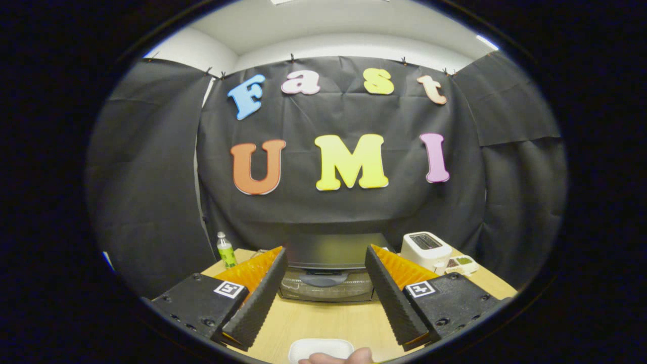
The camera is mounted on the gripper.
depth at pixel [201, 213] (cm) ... 73
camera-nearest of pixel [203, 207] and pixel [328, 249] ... pixel [328, 249]
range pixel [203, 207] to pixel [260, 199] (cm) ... 42
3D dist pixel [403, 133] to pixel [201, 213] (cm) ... 127
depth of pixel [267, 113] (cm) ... 79
